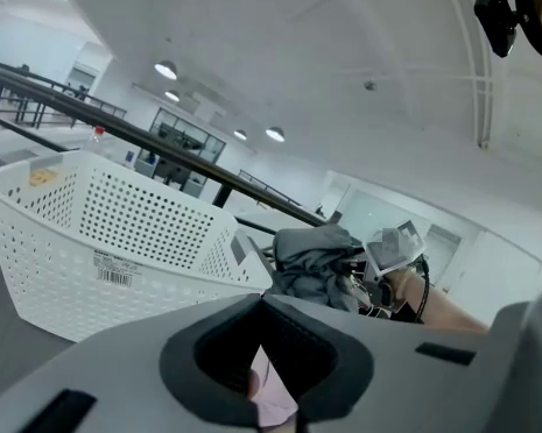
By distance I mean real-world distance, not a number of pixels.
### How far from the point at (232, 218) is the point at (364, 58)?
3.4 meters.

### Is the point at (364, 58) more distant from the camera than 4 meters? Write 1 for yes and 0 for no.
0

### At what distance from the camera does the point at (393, 118) appear?
2.8 meters.

### Looking at this photo, is the point at (194, 292) or the point at (118, 278) farther from where the picture was taken?
The point at (194, 292).

### ok so the point at (176, 123) and the point at (391, 212), which one is further away from the camera in this shot
The point at (176, 123).

### From where this photo was taken, how far away is the point at (232, 218)?
0.4 meters.

